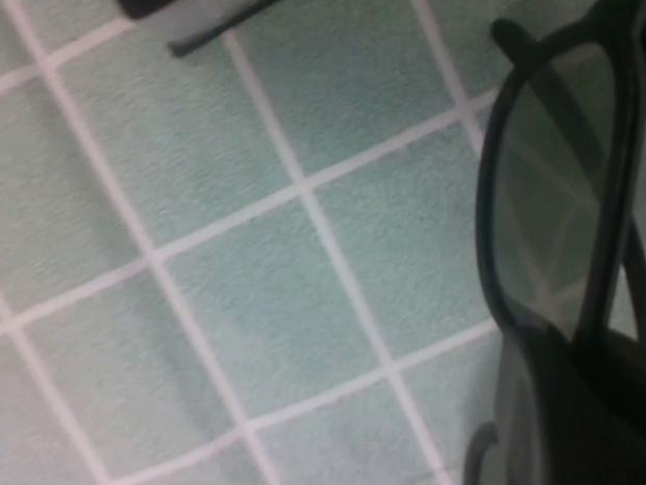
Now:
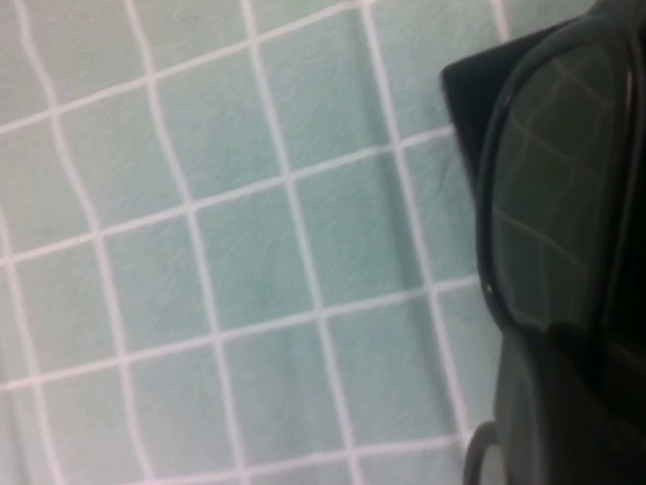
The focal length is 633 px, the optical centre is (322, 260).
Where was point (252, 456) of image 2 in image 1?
out of view
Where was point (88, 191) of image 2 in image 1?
out of view
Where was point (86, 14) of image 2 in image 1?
out of view
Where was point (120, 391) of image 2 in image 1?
out of view
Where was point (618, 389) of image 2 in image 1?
on the gripper
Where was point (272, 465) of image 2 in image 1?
out of view
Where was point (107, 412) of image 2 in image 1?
out of view
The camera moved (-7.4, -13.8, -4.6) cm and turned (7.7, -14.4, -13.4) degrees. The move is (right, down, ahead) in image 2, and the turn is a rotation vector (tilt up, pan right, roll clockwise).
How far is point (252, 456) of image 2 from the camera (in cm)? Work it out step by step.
Same point in image 1: out of view, so can't triangulate
Depth by eye ≈ 24.0 cm
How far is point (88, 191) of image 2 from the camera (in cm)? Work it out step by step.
Same point in image 1: out of view, so can't triangulate
Depth by eye ≈ 26.3 cm
